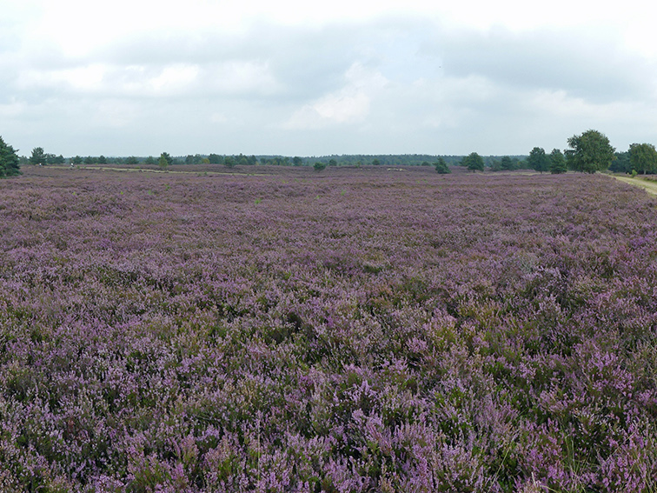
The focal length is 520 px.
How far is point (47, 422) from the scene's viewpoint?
355 cm

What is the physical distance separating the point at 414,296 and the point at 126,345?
13.5 feet

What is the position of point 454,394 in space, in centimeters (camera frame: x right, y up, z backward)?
(90, -113, -430)

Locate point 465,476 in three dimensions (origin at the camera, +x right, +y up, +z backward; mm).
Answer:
(757, -1359, -3336)

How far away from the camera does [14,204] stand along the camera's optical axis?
18.8m

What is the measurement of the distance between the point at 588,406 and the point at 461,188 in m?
35.5

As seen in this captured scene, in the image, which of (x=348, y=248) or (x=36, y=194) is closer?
(x=348, y=248)

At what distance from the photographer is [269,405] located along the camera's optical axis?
13.3ft

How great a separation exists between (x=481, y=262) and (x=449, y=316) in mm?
4111

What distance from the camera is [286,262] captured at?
1033cm

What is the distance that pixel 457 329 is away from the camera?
6.16 meters

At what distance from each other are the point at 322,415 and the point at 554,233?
1196 centimetres

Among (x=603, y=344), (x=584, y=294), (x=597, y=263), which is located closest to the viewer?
(x=603, y=344)

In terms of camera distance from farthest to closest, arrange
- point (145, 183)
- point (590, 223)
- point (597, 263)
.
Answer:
point (145, 183)
point (590, 223)
point (597, 263)

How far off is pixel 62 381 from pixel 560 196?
85.6ft

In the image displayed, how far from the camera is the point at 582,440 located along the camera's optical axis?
3916mm

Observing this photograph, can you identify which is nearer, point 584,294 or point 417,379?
point 417,379

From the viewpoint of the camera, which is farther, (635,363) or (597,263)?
(597,263)

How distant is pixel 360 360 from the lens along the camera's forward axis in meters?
4.98

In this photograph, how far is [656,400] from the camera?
4.28 m

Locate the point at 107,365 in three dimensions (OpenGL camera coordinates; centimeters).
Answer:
(-205, -111, -450)

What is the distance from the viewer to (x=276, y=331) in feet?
19.5

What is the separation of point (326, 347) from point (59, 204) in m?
18.0
